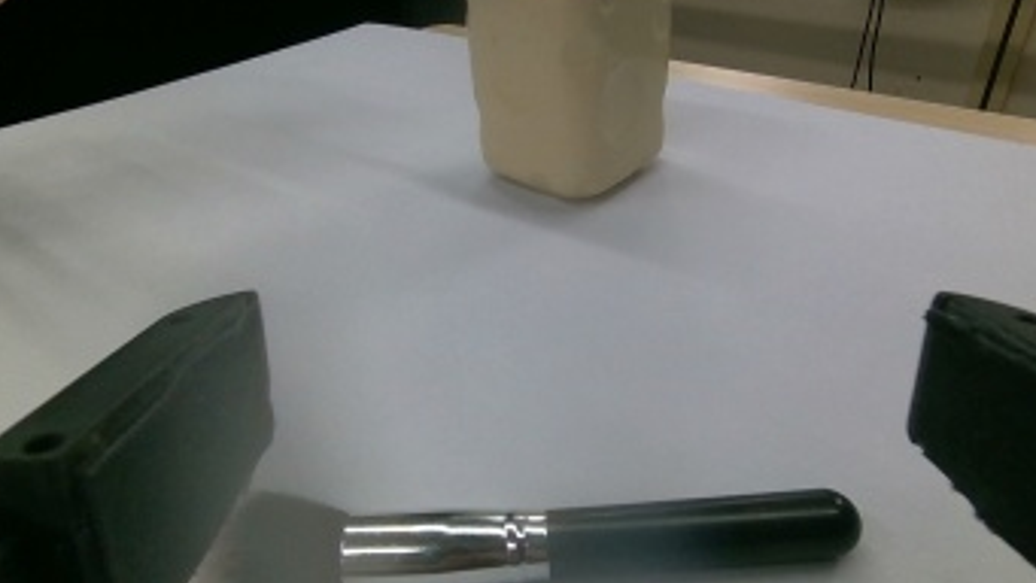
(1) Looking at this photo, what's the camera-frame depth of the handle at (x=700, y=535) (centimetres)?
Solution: ~16.3 centimetres.
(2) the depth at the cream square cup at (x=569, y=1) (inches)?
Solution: ~10.9 inches.
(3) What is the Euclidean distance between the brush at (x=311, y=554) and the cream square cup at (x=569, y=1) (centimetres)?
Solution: ~22.7 centimetres.
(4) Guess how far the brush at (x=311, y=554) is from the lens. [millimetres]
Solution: ~181 millimetres.
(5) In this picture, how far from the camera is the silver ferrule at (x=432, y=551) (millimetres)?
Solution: ~163 millimetres.
